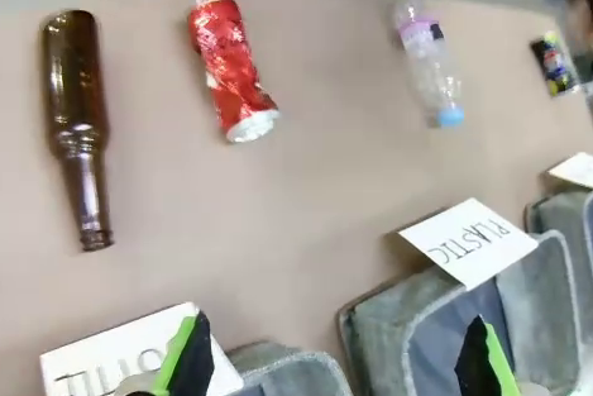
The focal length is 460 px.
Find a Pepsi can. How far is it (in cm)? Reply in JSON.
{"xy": [555, 63], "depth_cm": 73.4}
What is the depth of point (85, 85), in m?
0.324
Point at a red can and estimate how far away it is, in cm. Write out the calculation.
Pixel: (230, 68)
Edges: (206, 76), (252, 61)
Size in the image = √((252 − 206)² + (76 − 61)²) = 48 px
Actual size ≈ 4.4 cm
Depth = focal length × actual size ÷ size in the image = 460 × 4.4 ÷ 48 = 42.2 cm
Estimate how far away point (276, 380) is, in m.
0.399
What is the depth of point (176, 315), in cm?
33.9
